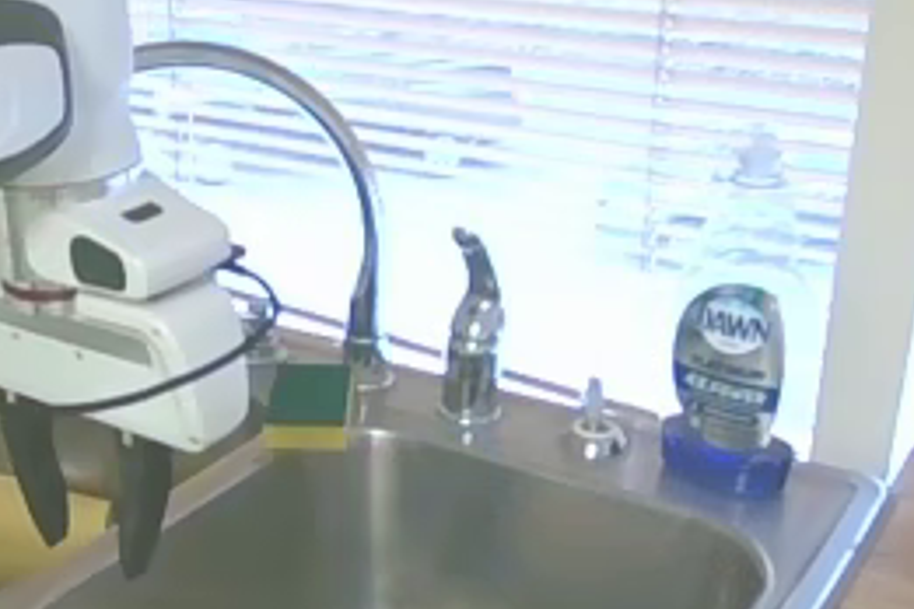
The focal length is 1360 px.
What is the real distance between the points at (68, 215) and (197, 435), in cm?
11.7
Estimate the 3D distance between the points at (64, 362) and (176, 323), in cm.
8.6
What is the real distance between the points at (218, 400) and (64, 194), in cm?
11.8
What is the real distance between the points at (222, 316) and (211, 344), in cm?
1.5
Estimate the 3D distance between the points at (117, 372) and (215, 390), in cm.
5.2
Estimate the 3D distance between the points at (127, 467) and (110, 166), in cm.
15.4
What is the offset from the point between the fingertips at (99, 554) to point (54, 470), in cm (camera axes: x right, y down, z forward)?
-2.6, -4.6, 0.3
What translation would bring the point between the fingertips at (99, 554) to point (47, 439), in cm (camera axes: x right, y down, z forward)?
-2.8, -6.4, -0.7
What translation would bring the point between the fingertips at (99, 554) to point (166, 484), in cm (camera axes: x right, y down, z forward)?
4.2, -4.1, -4.8
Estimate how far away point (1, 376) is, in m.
0.713
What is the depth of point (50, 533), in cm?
76.5
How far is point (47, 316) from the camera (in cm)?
67.6
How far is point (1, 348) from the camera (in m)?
0.704
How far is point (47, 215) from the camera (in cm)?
61.9
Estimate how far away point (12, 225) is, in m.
0.623
